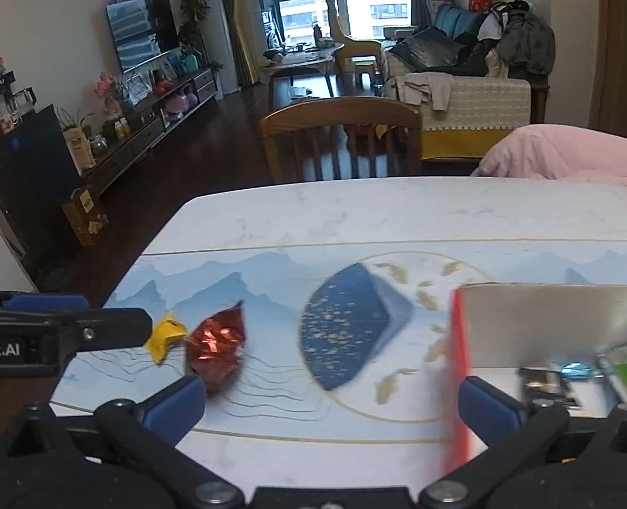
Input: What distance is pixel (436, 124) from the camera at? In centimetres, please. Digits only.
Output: 186.8
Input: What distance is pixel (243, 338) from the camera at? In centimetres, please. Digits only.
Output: 38.8
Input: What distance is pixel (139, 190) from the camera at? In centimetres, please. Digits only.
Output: 266.6
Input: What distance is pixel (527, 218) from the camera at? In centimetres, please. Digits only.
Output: 53.2
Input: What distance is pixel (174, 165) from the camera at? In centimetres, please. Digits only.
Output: 289.1
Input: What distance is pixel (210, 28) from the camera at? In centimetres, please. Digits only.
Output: 393.4
